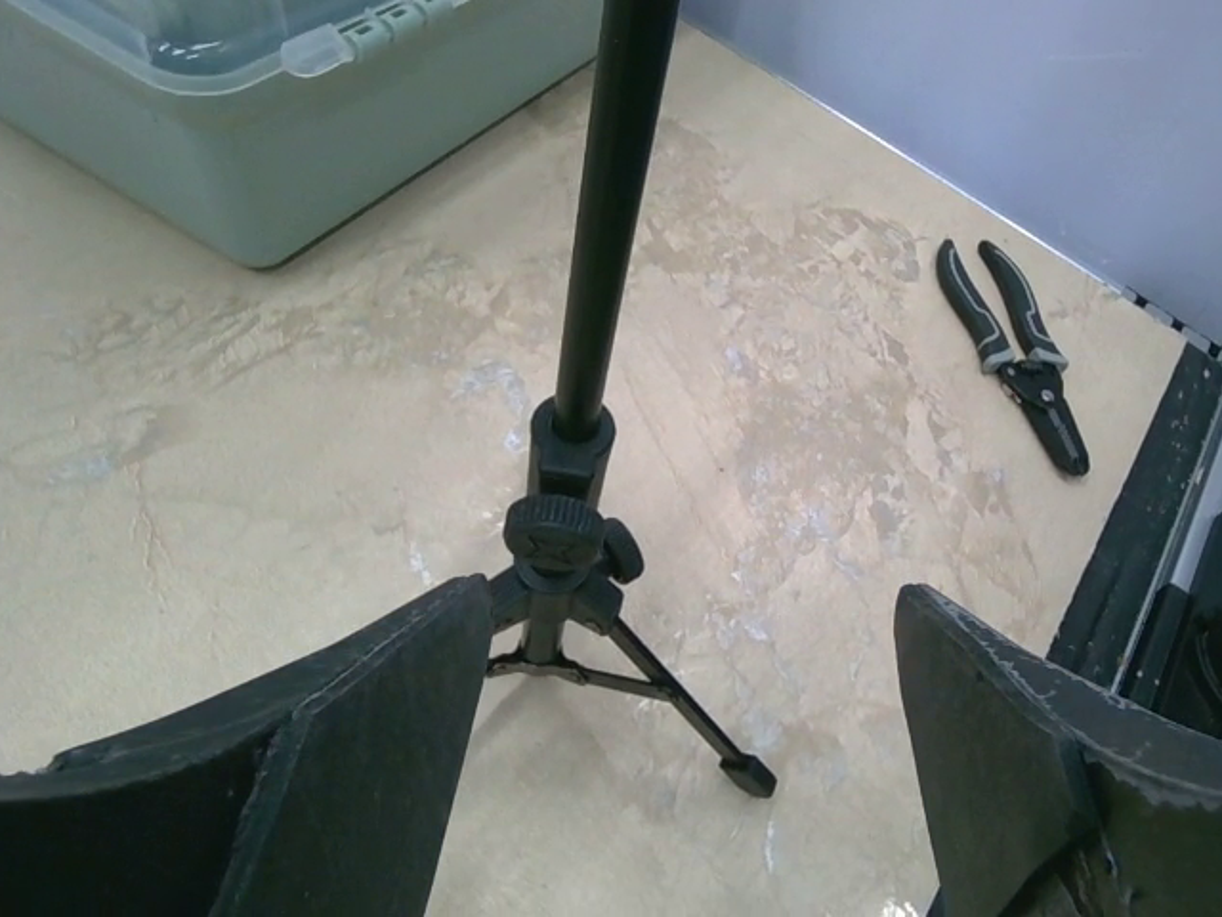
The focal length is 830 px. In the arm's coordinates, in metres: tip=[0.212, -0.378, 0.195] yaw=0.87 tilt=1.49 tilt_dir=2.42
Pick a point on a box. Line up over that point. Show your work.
Box: pixel (252, 109)
Going straight down, the gripper lands at: (593, 837)
Offset right in the picture: about -0.162 m
Offset up in the picture: about 0.224 m
Picture right, in the arm's axes = (cos(yaw), sin(yaw)) = (cos(0.87), sin(0.87)) = (0.645, 0.764)
Picture up, in the arm's axes = (-sin(yaw), cos(yaw)) = (-0.764, 0.645)
Move = offset right * picture right + offset up * picture up = -0.162 * (0.645, 0.764) + 0.224 * (-0.764, 0.645) = (-0.276, 0.021) m
Goal = tip + move = (0.212, -0.378) + (-0.276, 0.021) = (-0.064, -0.357) m
Distance to move = sqrt((-0.276)^2 + 0.021^2) = 0.277 m
Lined up before moving (within 0.02 m)? 0.277 >= 0.02, so no
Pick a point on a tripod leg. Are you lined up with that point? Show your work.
Tripod leg: pixel (747, 772)
Going straight down, the gripper lands at: (593, 837)
Offset right in the picture: about 0.053 m
Offset up in the picture: about 0.022 m
Picture right, in the arm's axes = (cos(yaw), sin(yaw)) = (cos(0.87), sin(0.87)) = (0.645, 0.764)
Picture up, in the arm's axes = (-sin(yaw), cos(yaw)) = (-0.764, 0.645)
Move = offset right * picture right + offset up * picture up = 0.053 * (0.645, 0.764) + 0.022 * (-0.764, 0.645) = (0.017, 0.055) m
Goal = tip + move = (0.212, -0.378) + (0.017, 0.055) = (0.229, -0.323) m
Distance to move = sqrt(0.017^2 + 0.055^2) = 0.058 m
Lined up (within 0.02 m)? 0.058 >= 0.02, so no
